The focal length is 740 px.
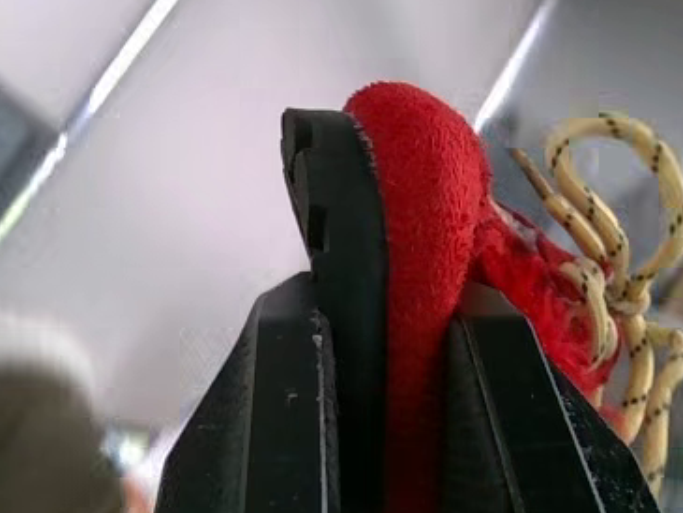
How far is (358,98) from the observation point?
0.098 m

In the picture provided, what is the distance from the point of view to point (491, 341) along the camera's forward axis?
0.252 feet

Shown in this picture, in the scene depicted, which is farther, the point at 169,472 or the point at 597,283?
the point at 597,283

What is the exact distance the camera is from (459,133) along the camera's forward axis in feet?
0.299

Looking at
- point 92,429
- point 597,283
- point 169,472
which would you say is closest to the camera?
point 169,472

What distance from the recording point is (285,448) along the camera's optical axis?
0.064 m

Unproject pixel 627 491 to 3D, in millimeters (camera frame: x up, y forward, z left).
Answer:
(-20, 65, -24)

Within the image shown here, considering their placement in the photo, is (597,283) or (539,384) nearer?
(539,384)

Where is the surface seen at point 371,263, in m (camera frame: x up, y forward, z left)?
(-0.001, 0.080, -0.003)

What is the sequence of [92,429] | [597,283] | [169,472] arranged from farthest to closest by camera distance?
[92,429]
[597,283]
[169,472]

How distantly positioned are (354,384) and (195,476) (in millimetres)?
22

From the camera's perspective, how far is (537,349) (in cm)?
7.6

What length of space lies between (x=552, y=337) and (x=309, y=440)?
0.164 feet

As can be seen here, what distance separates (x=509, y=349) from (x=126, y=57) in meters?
1.218

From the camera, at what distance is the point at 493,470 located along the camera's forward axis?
0.212 feet

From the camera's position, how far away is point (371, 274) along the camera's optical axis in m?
0.080

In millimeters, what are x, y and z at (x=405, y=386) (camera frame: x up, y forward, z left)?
(-14, 80, -7)

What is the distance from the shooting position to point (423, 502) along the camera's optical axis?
0.267 feet

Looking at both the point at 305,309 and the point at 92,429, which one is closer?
the point at 305,309

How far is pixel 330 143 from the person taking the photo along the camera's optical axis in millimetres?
91

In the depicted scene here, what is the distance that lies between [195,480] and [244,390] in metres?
0.010
